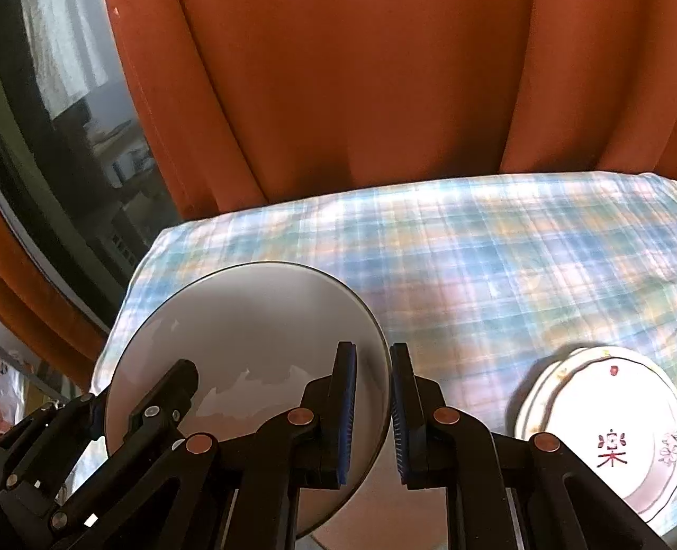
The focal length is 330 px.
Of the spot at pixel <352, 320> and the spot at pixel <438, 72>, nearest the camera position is the spot at pixel <352, 320>.
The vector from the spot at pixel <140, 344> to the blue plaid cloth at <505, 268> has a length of 0.41 m.
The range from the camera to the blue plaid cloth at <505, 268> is 0.39 m.
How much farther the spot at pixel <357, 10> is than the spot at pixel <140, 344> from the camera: 0.18 m.
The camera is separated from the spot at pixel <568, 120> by 0.41 m.
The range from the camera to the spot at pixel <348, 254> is 0.45 m.
